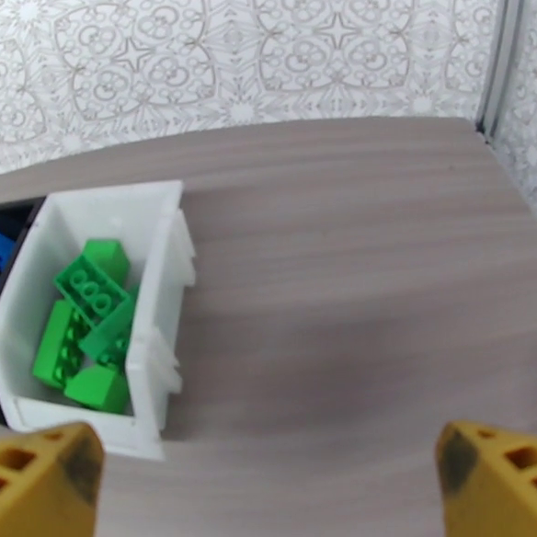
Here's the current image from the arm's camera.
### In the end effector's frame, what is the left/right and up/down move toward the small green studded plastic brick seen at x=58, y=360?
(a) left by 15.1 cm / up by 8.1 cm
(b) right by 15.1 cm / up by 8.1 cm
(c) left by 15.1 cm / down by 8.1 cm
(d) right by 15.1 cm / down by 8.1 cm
(c) left by 15.1 cm / down by 8.1 cm

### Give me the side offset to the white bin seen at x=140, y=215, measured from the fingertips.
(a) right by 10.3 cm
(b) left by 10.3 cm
(b) left by 10.3 cm

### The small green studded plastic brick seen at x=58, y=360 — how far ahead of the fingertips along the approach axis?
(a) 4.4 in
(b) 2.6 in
(a) 4.4 in

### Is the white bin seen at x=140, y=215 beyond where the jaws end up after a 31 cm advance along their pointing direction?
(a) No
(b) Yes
(a) No

